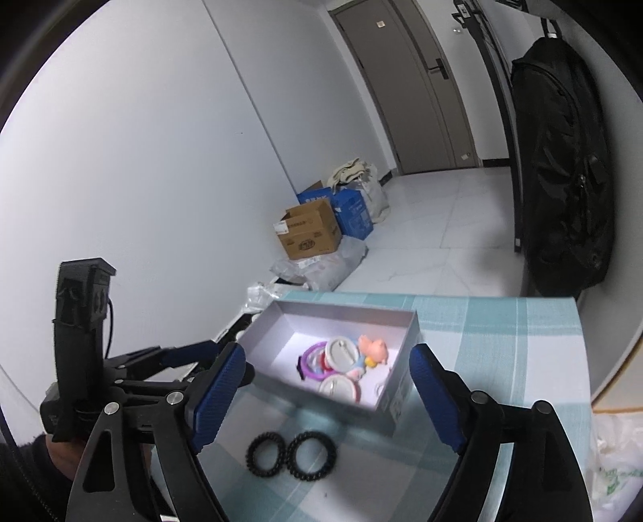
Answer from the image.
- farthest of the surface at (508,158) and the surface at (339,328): surface at (508,158)
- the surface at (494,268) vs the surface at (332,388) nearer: surface at (332,388)
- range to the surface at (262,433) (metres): 0.210
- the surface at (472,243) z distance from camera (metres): 1.017
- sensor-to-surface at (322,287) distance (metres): 1.076
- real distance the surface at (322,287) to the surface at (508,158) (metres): 2.037
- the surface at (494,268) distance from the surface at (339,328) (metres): 0.866
